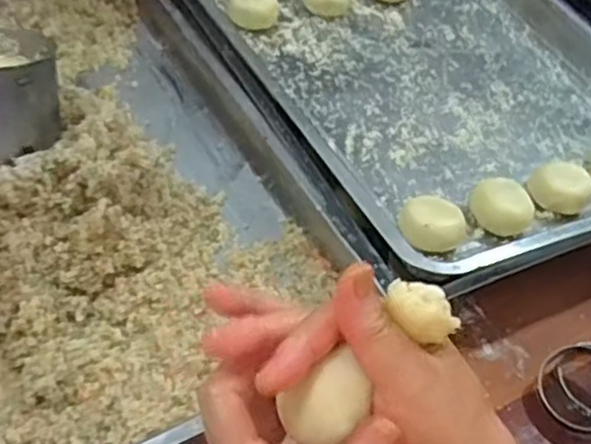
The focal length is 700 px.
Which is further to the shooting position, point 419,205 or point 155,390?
point 419,205

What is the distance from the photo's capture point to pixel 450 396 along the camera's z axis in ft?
0.97

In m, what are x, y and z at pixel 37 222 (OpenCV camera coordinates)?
(-0.194, 0.001, 0.531)

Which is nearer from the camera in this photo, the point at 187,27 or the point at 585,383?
the point at 585,383

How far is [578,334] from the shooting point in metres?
0.58

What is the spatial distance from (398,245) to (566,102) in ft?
1.14

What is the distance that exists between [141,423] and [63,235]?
0.525 ft

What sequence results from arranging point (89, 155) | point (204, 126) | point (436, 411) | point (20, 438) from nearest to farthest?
point (436, 411)
point (20, 438)
point (89, 155)
point (204, 126)

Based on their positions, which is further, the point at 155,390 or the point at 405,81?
the point at 405,81

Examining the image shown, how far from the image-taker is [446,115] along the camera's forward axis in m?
0.71

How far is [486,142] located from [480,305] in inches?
6.92

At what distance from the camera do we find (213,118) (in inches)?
27.63

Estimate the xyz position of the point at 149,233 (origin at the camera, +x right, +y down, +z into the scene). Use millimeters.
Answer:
(-117, 9, 565)

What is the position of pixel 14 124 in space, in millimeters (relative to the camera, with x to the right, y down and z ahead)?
(-211, -73, 536)

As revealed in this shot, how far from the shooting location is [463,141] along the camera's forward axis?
2.248 feet

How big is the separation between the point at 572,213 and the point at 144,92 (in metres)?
0.43

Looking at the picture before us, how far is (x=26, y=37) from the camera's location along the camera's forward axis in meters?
0.61

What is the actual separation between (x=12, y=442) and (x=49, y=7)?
1.569 ft

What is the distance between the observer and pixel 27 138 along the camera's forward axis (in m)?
0.54

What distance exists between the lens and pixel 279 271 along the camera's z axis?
1.906ft

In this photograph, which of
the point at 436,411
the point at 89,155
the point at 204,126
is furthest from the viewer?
the point at 204,126

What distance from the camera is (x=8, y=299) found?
1.680 ft

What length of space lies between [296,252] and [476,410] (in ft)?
1.00
